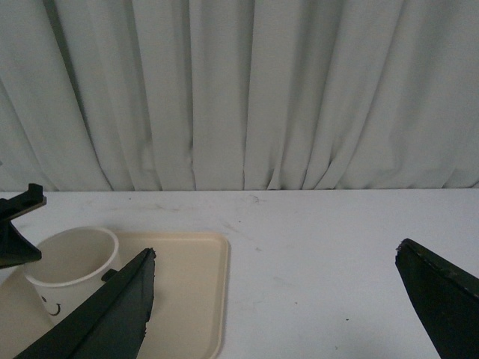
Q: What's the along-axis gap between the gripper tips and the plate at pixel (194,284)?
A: 21.5 centimeters
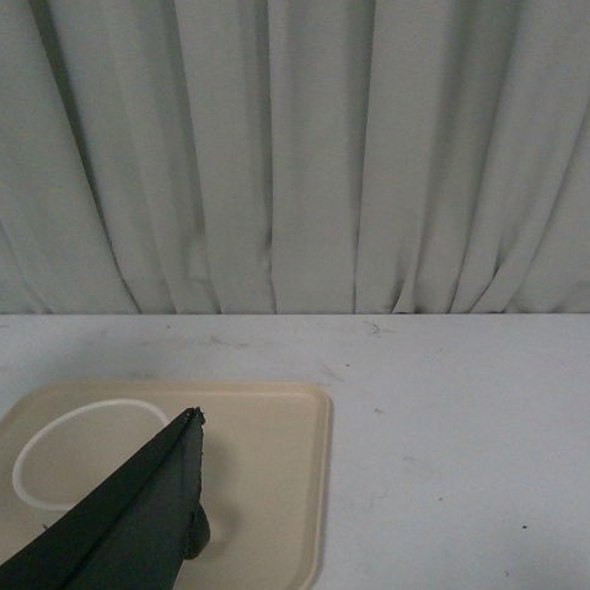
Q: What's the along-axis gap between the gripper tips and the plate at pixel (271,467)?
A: 21.6 centimeters
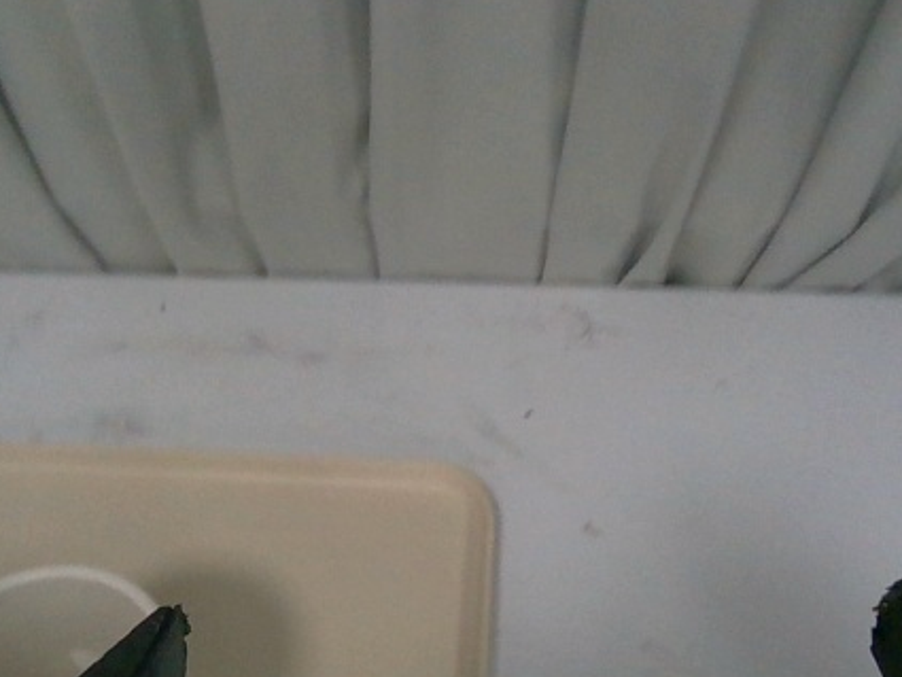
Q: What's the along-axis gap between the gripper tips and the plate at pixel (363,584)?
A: 22.7 centimeters
